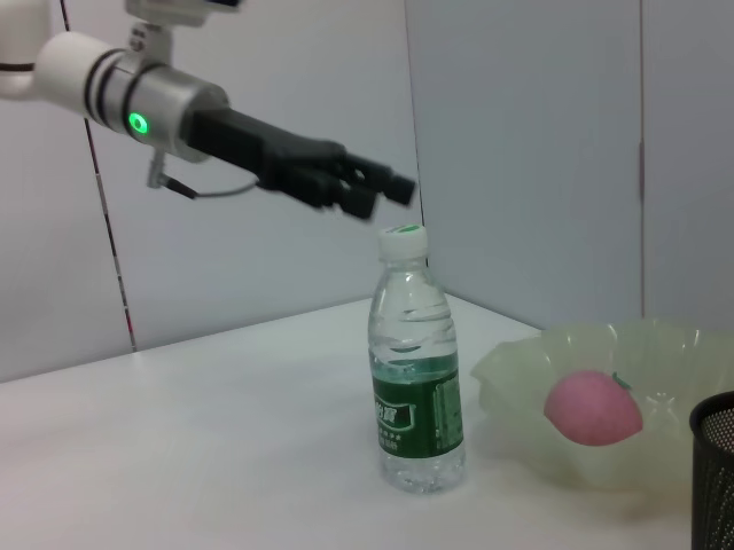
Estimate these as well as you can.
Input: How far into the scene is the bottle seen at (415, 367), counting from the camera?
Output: Approx. 44.7 centimeters
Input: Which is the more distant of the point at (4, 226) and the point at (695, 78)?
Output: The point at (4, 226)
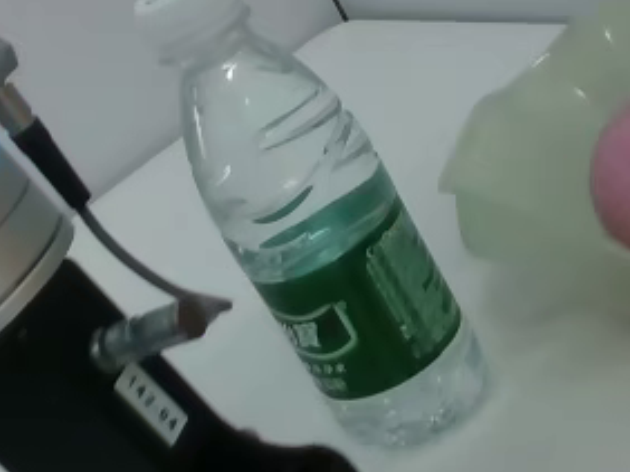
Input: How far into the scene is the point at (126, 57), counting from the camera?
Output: Approx. 90.4 centimeters
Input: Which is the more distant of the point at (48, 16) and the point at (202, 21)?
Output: The point at (48, 16)
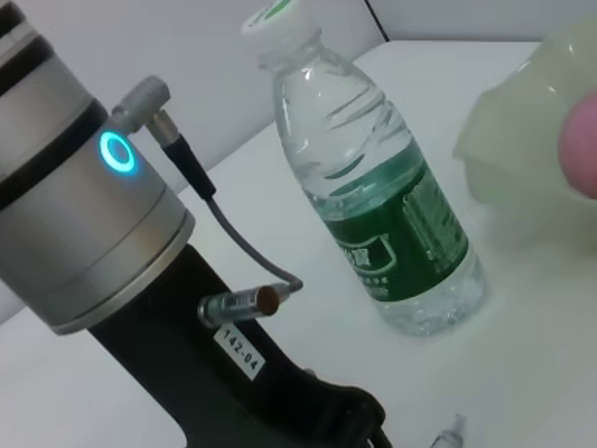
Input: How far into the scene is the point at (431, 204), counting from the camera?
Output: Approx. 45.4 centimeters
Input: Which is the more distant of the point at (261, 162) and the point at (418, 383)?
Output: The point at (261, 162)
